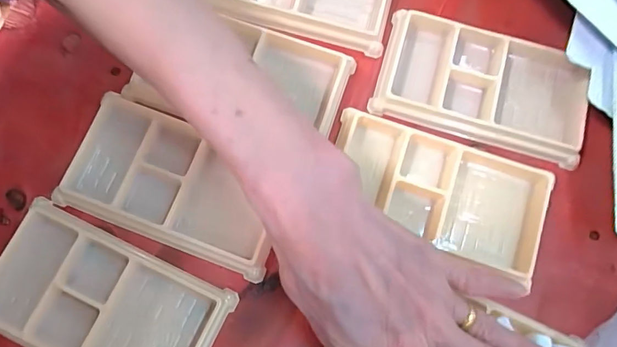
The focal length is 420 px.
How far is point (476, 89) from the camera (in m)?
0.273
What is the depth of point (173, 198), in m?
0.253
